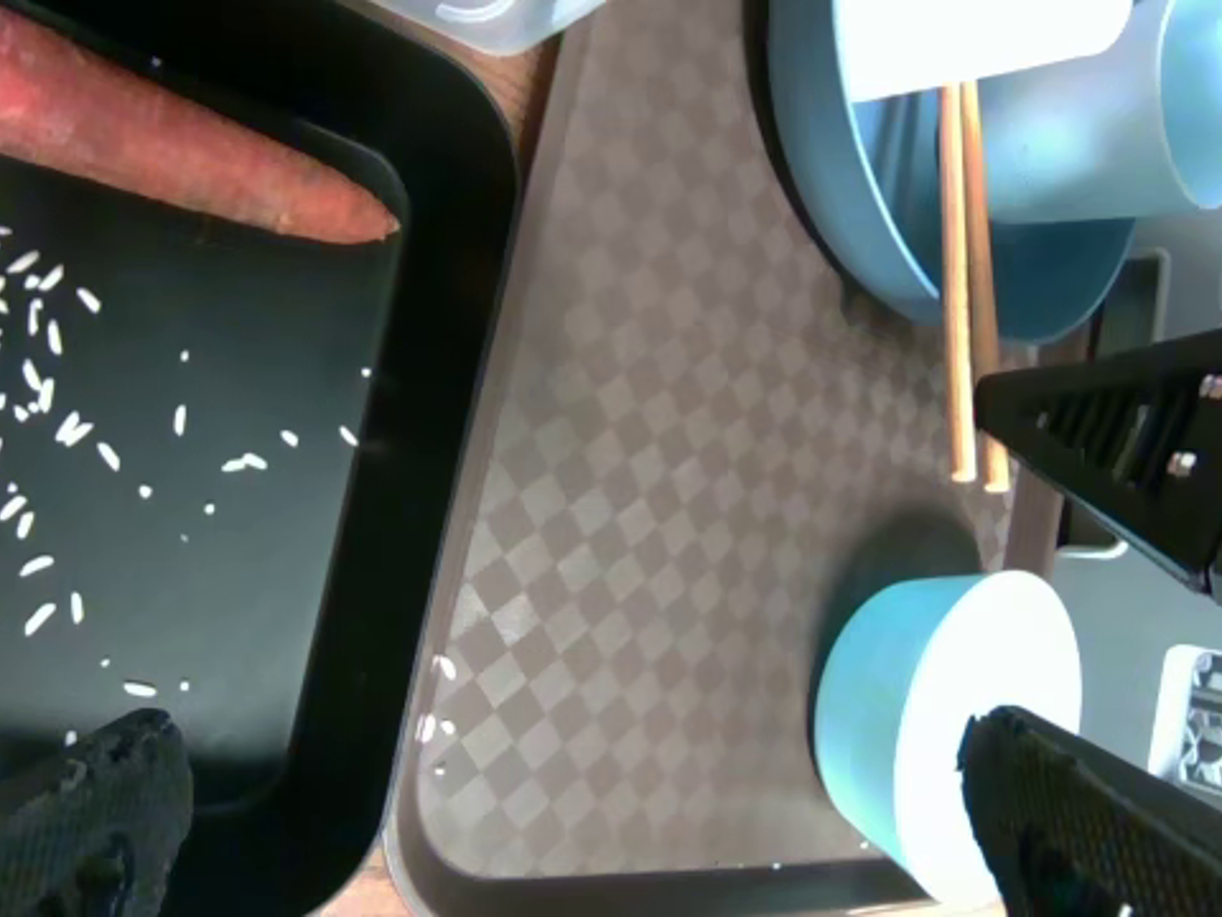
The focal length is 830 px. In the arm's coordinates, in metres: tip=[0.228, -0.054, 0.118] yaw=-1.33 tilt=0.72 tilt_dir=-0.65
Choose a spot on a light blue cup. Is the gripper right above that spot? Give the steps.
Light blue cup: at (953, 648)
Spot straight below the gripper: (275, 588)
Offset right in the picture: about 0.207 m
Offset up in the picture: about -0.032 m
Picture right, in the arm's axes = (cos(yaw), sin(yaw)) = (cos(-1.33), sin(-1.33)) = (0.238, -0.971)
Picture up, in the arm's axes = (-sin(yaw), cos(yaw)) = (0.971, 0.238)
Move = offset right * picture right + offset up * picture up = 0.207 * (0.238, -0.971) + (-0.032) * (0.971, 0.238) = (0.018, -0.209) m
Target = tip + move = (0.228, -0.054) + (0.018, -0.209) = (0.246, -0.263) m
Length of the move = sqrt(0.018^2 + (-0.209)^2) = 0.210 m
Lined up (within 0.02 m)? 0.210 >= 0.02, so no
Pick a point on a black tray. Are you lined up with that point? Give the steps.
Black tray: at (291, 309)
Spot straight below the gripper: (275, 588)
Offset right in the picture: about 0.004 m
Offset up in the picture: about 0.066 m
Picture right, in the arm's axes = (cos(yaw), sin(yaw)) = (cos(-1.33), sin(-1.33)) = (0.238, -0.971)
Picture up, in the arm's axes = (-sin(yaw), cos(yaw)) = (0.971, 0.238)
Move = offset right * picture right + offset up * picture up = 0.004 * (0.238, -0.971) + 0.066 * (0.971, 0.238) = (0.065, 0.012) m
Target = tip + move = (0.228, -0.054) + (0.065, 0.012) = (0.293, -0.042) m
Length of the move = sqrt(0.065^2 + 0.012^2) = 0.066 m
Lined up (within 0.02 m)? 0.066 >= 0.02, so no
